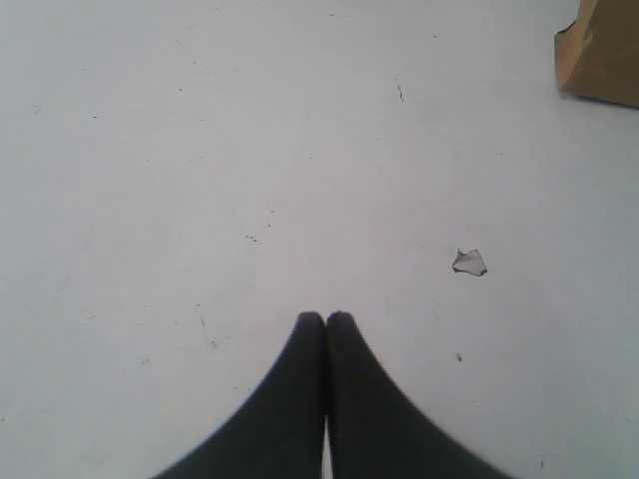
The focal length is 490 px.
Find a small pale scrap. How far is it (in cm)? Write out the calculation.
Position in the image: (469, 261)
Endpoints: (453, 262), (483, 262)
Span in pixels = 483 − 453 = 30 px
Physical span ≈ 1.9 cm
Distance = focal length × physical span ÷ span in pixels = 490 × 1.9 ÷ 30 = 31.0 cm
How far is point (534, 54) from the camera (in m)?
0.535
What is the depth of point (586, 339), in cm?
27.2
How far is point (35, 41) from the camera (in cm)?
55.1
